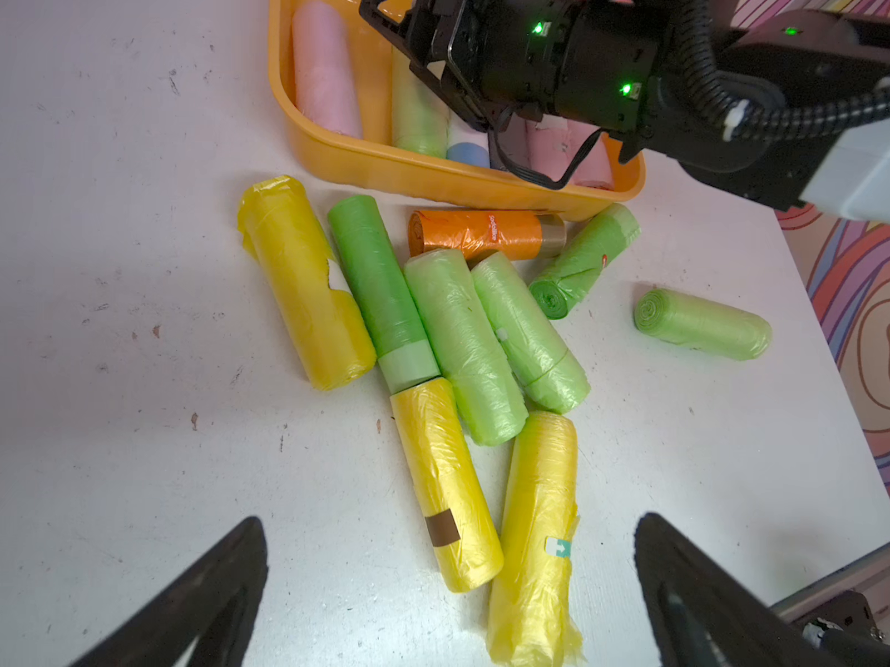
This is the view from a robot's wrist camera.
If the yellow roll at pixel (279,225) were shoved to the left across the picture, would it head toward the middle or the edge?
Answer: The edge.
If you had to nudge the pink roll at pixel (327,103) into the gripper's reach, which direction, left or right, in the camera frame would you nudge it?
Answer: Right.
